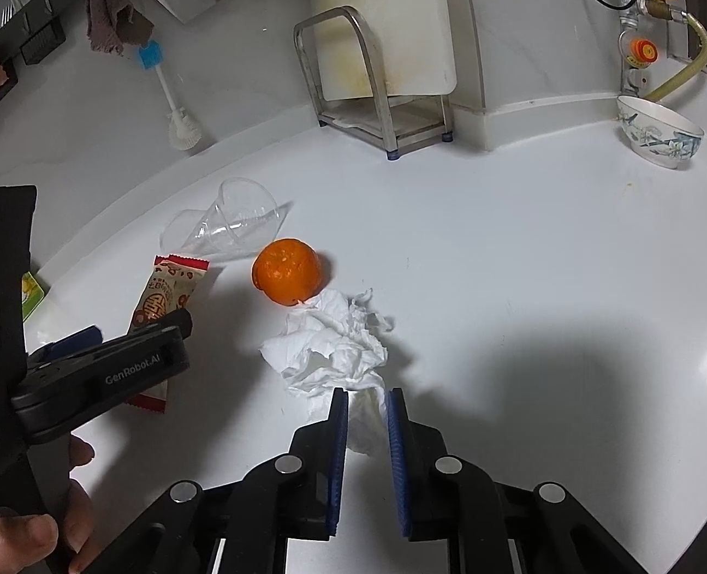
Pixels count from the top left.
Of the surface at <510, 187> and the tissue at <331, 344>, which one is farther from the camera? -> surface at <510, 187>
Measured from the camera, is the surface at <438, 521> farther than the wrapper at <161, 296>? -> Nope
What's the depth to the surface at <332, 482>? Use inches. A rough figure will do. -> 3
what is the distance from camera to the surface at <594, 252> minus the distance to the surface at <84, 396>
Use inches. A rough figure will do. -> 4
what depth is the surface at <645, 337> at
Use inches. A rough figure will do. -> 5
Calculate the distance from the wrapper at <161, 296> to the tissue at <331, 344>. Use inches. A rough figure will do. -> 5
Say how far the surface at <84, 396> is from the surface at <332, 482>. Use inches. A rough figure will do. -> 4
Quick one: depth of the surface at <216, 120>? Use inches. A rough figure will do. -> 16
